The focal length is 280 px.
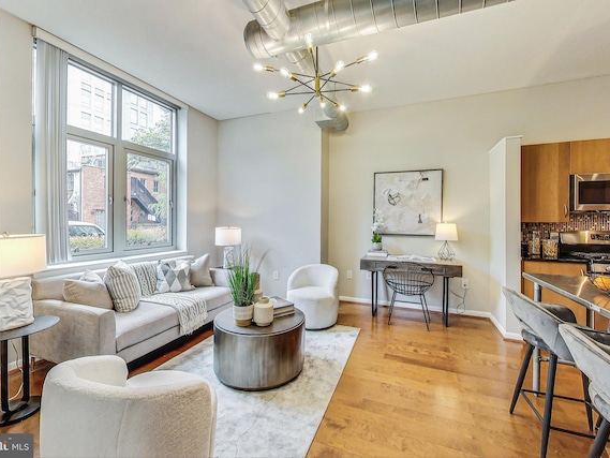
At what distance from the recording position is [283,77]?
11.3 ft

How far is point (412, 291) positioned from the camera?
3.98m

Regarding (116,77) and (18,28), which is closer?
(18,28)

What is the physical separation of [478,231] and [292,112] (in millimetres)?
3285

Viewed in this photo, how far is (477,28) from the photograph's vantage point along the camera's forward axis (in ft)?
8.43

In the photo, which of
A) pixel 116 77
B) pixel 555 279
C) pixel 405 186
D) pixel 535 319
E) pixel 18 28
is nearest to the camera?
pixel 535 319

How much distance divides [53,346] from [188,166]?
9.45ft

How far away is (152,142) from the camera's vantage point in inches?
159

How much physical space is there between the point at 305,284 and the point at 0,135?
3345mm

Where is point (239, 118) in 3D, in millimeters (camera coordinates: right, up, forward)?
(-1123, 1891, 4853)

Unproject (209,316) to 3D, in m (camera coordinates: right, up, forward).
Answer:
(-1.10, -1.02, 3.26)

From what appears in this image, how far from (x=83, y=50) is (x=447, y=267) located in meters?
4.83

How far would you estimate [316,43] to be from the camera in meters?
2.37

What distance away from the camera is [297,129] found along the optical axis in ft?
14.7

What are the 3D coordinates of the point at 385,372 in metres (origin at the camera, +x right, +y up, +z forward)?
(0.71, -1.28, 2.53)

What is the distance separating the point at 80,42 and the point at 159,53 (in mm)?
709

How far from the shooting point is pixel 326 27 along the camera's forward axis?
2.22 meters

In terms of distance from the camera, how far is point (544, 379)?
2466 mm

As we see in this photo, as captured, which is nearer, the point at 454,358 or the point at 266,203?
the point at 454,358

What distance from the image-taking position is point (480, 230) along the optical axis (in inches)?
157

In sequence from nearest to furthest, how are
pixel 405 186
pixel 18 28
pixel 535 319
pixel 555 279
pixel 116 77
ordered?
pixel 535 319 < pixel 555 279 < pixel 18 28 < pixel 116 77 < pixel 405 186

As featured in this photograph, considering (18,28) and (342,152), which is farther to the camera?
(342,152)

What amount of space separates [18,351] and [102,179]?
1903mm
